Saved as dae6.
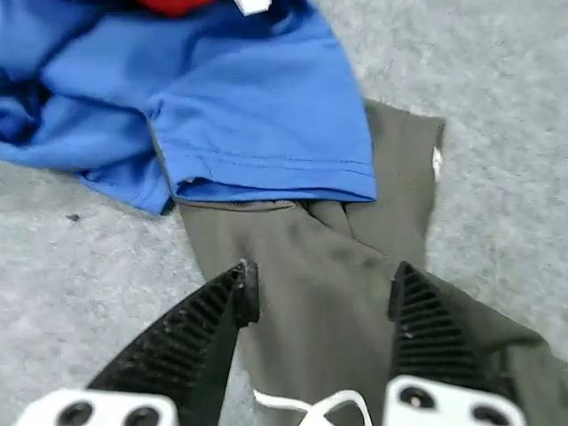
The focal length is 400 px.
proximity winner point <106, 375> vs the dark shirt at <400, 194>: point <106, 375>
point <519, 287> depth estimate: 21.4 centimetres
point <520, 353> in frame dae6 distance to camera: 19.3 centimetres
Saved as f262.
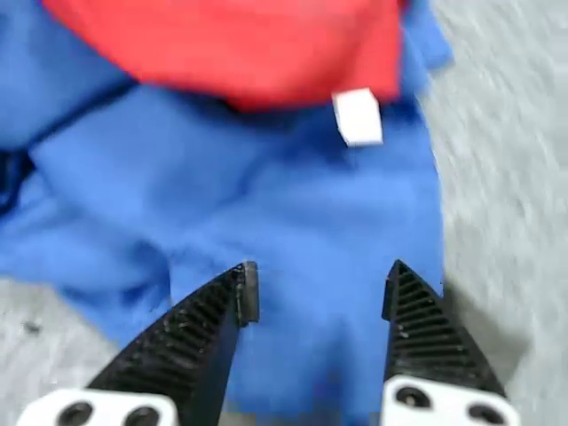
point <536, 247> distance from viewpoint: 19.4 centimetres
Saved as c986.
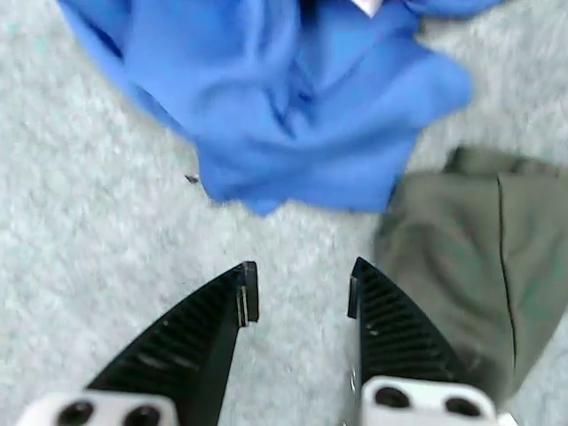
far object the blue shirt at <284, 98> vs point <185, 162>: point <185, 162>
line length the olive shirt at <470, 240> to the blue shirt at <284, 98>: 13.5 centimetres
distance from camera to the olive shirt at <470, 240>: 20.5 centimetres
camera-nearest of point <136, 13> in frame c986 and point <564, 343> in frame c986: point <136, 13> in frame c986
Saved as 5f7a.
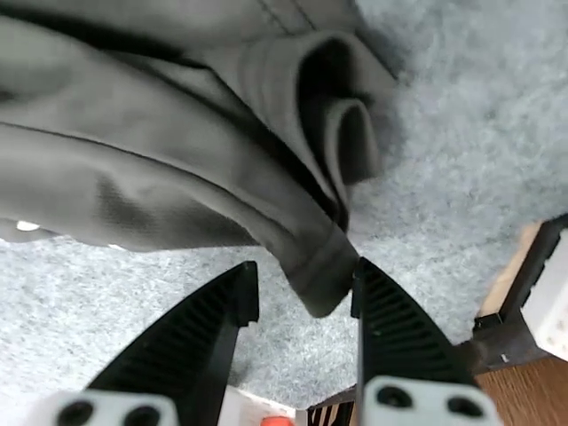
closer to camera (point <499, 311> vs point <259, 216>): point <259, 216>
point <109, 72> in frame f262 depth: 12.6 centimetres
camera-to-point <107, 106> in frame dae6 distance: 20.0 centimetres
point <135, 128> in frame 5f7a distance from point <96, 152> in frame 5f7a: 1.5 centimetres
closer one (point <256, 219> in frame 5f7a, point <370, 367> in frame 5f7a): point <370, 367> in frame 5f7a
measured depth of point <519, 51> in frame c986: 18.5 centimetres
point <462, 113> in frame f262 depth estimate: 19.7 centimetres
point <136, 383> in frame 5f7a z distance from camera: 8.0 centimetres
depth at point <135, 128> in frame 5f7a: 12.2 centimetres
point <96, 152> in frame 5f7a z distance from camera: 12.5 centimetres
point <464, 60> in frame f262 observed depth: 20.0 centimetres
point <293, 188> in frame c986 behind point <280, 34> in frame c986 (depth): 7.3 centimetres
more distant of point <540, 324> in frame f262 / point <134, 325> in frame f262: point <540, 324> in frame f262
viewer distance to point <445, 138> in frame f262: 19.3 centimetres
